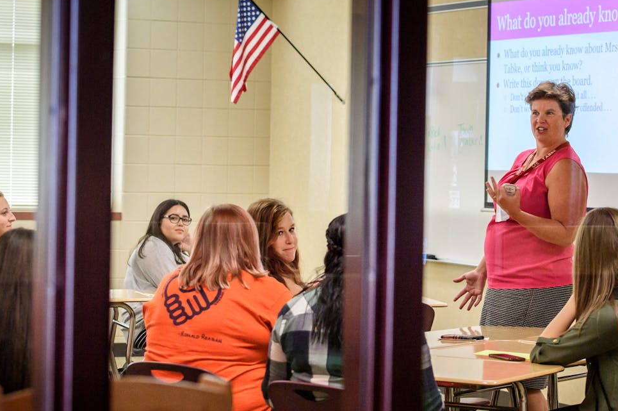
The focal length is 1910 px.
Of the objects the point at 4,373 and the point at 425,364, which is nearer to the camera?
the point at 4,373

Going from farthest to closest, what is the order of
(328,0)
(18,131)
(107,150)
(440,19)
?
1. (328,0)
2. (440,19)
3. (18,131)
4. (107,150)

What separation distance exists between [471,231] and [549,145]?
69 centimetres

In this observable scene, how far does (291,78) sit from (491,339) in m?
1.35

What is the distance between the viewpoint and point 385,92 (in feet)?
10.9

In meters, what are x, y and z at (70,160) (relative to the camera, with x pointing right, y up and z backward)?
(-0.37, 0.07, -2.98)

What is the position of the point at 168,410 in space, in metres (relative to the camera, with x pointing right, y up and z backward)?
(-0.29, -0.42, -3.97)

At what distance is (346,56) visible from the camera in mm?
4116

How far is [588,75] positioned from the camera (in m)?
7.16

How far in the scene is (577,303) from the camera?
6453mm

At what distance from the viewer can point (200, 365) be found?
5956 mm

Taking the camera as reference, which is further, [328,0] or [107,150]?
[328,0]

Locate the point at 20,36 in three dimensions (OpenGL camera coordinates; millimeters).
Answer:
(-591, 345, -3919)

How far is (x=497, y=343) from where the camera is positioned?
7.02m

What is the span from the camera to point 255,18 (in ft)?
20.7

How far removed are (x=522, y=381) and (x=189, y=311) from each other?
1.25 meters

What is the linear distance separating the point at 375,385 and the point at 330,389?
6.57 ft

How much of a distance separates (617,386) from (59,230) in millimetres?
3515

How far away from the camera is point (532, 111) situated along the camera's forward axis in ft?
23.0

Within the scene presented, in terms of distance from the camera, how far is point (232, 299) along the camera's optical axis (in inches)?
237

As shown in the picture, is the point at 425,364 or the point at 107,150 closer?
the point at 107,150

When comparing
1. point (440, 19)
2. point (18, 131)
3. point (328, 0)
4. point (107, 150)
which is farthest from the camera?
point (328, 0)

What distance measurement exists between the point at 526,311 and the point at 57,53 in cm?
459
